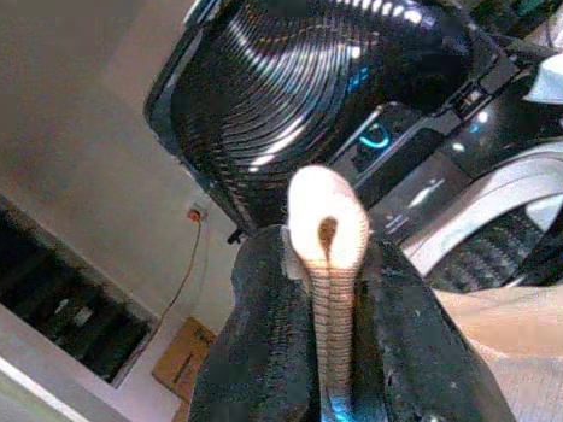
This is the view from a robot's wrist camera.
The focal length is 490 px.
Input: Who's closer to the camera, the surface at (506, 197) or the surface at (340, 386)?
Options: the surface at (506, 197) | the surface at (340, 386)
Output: the surface at (340, 386)
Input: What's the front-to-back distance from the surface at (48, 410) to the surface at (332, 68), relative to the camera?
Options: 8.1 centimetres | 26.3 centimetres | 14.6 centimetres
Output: 14.6 centimetres
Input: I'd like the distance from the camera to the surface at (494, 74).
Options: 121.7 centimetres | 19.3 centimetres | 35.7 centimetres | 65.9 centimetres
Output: 65.9 centimetres
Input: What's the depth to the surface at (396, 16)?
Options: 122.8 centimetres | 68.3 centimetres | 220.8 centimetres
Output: 68.3 centimetres
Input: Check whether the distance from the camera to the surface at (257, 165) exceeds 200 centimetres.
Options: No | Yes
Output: No
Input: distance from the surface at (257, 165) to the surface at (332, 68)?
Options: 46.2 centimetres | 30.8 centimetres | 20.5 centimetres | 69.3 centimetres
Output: 20.5 centimetres
